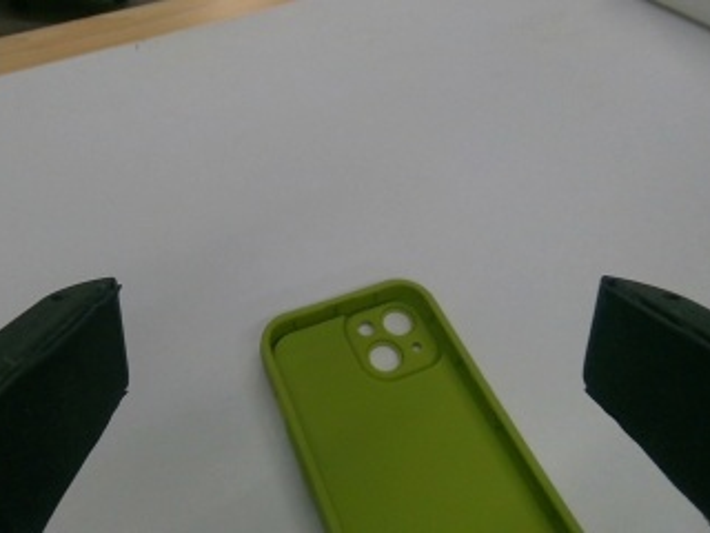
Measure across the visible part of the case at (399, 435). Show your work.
Real size ~ 7.8 cm
Edge pixels: (305, 472), (495, 398)
Size in pixels = sqrt((495 - 305)**2 + (472 - 398)**2) = 204 px
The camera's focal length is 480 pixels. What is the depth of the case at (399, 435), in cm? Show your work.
Distance from the camera = focal length * real size / size in pixels = 480 * 7.8 / 204 = 18.4 cm
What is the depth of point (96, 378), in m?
0.08
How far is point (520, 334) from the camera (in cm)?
20.7
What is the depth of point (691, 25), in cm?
37.9
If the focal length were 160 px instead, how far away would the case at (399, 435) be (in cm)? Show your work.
Distance from the camera = focal length * real size / size in pixels = 160 * 7.8 / 204 = 6.1 cm
